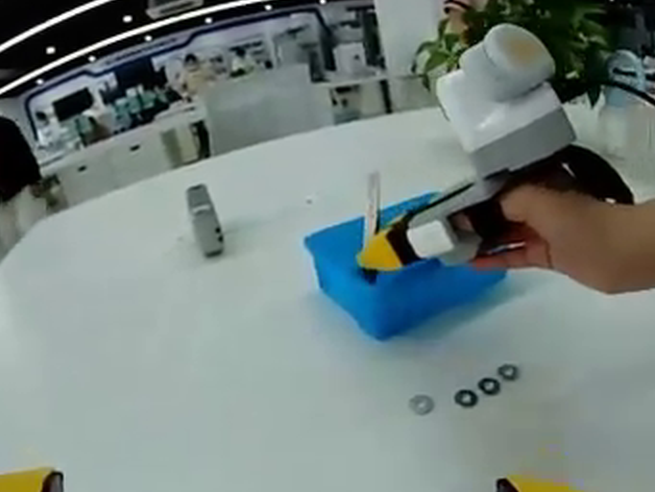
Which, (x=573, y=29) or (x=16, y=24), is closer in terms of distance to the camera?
(x=573, y=29)

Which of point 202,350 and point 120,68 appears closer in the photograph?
point 202,350

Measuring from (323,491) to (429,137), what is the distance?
804 mm

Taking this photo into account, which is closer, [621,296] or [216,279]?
[621,296]

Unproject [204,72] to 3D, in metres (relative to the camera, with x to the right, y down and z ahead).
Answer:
(-1.557, -2.332, 4.832)

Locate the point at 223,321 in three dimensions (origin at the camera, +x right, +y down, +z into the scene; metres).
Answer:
(-0.099, 0.073, 0.375)

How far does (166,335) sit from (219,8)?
552.0 cm

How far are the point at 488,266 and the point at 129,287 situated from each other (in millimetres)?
421

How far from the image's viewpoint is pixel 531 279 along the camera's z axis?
35.3 centimetres

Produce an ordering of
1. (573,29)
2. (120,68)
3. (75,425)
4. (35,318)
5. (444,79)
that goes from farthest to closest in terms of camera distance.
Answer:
(120,68) > (573,29) > (35,318) > (75,425) > (444,79)

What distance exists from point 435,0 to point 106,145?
106.78 inches

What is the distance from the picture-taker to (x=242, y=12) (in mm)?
4725

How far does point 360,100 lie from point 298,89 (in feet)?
7.596

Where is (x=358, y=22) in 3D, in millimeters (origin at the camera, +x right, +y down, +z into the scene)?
(492, -3097, 4991)

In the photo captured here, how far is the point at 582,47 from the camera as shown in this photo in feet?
1.749

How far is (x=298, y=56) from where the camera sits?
3.265 m

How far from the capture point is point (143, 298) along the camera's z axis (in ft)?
1.449

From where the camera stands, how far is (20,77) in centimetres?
406.6

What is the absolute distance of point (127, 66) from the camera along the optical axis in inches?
178.22

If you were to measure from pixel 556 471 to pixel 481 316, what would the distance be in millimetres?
156

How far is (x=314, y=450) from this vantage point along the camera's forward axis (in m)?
0.231

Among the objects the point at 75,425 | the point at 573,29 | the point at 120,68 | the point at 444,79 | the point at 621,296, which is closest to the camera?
the point at 444,79

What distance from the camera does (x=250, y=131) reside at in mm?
1733
